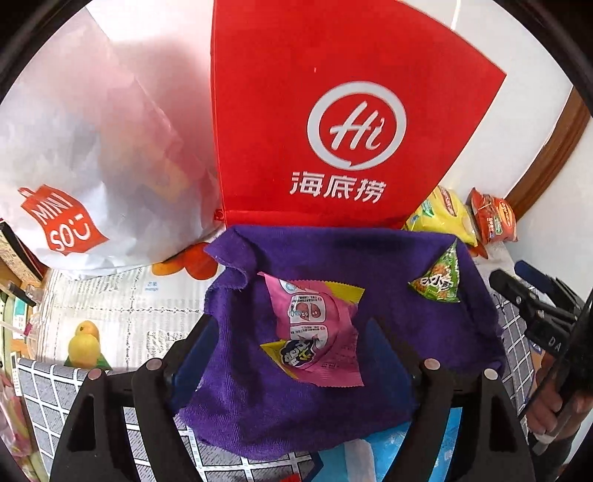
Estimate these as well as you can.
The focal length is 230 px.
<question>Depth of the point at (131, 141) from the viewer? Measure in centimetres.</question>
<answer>About 12.1 centimetres.</answer>
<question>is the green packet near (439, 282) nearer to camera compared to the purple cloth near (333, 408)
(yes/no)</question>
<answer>No.</answer>
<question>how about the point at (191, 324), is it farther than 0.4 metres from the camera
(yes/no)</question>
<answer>No.</answer>
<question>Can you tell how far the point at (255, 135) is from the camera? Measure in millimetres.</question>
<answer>About 154 millimetres.</answer>
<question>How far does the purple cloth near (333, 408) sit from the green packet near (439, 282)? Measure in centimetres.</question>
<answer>About 18.2 centimetres.</answer>
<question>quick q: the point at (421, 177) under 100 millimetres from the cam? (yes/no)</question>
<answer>No.</answer>
